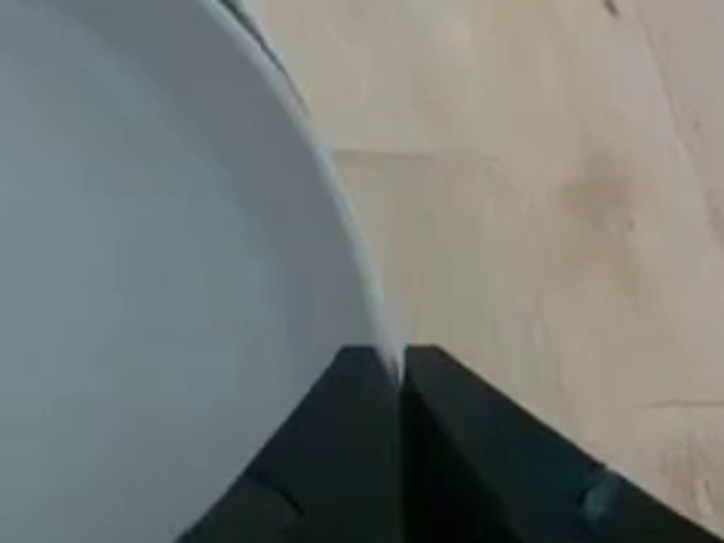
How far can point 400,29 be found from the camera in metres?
0.226

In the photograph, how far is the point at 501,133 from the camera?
0.220 metres

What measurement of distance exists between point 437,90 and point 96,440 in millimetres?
121

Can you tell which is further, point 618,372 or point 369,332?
point 618,372

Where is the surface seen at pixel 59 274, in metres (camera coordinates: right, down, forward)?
(-0.042, 0.000, 0.136)

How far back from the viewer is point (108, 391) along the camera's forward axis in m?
0.132

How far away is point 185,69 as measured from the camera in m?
0.132

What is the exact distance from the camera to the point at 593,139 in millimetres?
227

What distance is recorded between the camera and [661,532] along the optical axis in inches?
2.68

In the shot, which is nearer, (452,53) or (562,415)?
(562,415)

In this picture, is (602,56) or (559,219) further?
(602,56)

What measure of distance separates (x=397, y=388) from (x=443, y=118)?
12.9 centimetres

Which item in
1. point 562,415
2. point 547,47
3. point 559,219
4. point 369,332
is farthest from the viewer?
point 547,47

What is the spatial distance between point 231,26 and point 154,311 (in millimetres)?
39

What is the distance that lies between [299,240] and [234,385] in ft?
0.066

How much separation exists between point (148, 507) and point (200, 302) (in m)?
0.027

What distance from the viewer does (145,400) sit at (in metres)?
0.130

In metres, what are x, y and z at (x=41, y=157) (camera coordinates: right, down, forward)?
(-0.045, -0.016, 0.137)

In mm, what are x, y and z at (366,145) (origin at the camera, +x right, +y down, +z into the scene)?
(1, -26, 207)

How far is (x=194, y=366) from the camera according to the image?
0.425 feet

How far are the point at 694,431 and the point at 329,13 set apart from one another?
0.116 meters

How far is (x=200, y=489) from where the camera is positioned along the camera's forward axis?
0.125 meters

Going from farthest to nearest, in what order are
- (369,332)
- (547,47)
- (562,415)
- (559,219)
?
(547,47)
(559,219)
(562,415)
(369,332)
